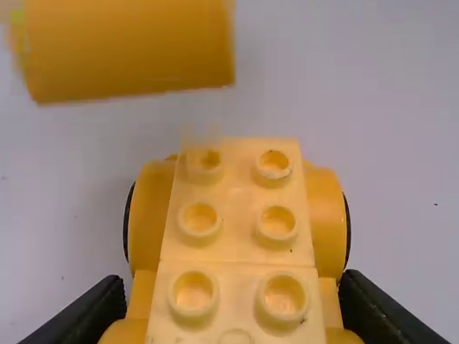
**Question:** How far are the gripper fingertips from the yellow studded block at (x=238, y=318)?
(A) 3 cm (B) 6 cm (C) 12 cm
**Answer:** (A)

